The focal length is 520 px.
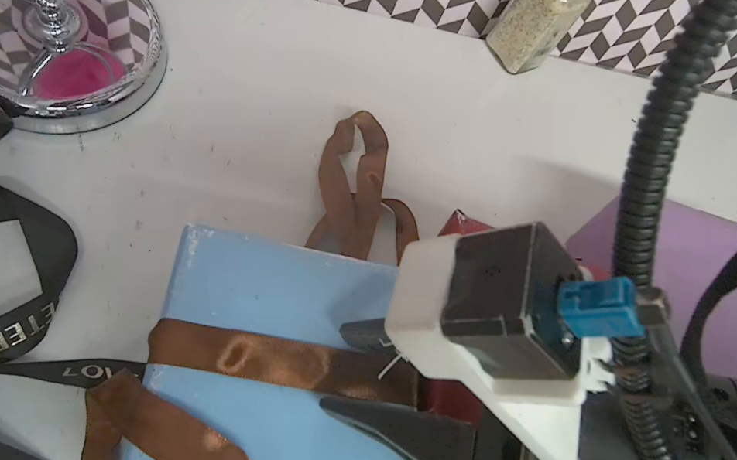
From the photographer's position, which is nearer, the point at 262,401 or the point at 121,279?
the point at 262,401

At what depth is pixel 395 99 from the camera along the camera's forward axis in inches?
18.74

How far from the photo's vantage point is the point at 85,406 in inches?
11.05

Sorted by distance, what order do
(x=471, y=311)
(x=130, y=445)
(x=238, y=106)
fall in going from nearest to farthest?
1. (x=471, y=311)
2. (x=130, y=445)
3. (x=238, y=106)

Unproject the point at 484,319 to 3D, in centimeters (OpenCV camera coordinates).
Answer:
(2.9, 2.1, 14.4)

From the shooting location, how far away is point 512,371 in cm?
16.3

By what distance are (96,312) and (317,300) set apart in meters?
0.146

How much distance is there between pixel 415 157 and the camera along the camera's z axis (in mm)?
455

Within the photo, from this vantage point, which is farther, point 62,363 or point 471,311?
point 62,363

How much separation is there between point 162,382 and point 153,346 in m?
0.017

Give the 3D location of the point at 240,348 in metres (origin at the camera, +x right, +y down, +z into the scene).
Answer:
(-0.062, 0.052, 0.247)

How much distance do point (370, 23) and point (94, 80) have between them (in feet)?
0.892

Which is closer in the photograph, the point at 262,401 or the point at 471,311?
the point at 471,311

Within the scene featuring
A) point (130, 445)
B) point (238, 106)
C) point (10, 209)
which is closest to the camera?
point (130, 445)

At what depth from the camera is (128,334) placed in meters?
0.311

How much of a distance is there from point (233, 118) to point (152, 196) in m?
0.092

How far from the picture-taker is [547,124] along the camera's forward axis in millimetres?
535

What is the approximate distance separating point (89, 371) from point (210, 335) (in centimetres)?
9.9

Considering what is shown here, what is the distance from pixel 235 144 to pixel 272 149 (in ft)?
0.098

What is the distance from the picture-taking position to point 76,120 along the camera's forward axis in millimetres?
346

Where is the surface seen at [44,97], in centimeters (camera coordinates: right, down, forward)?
(-22.5, -8.6, 33.1)

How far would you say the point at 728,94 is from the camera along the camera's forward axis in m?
0.688

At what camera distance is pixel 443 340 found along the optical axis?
155mm
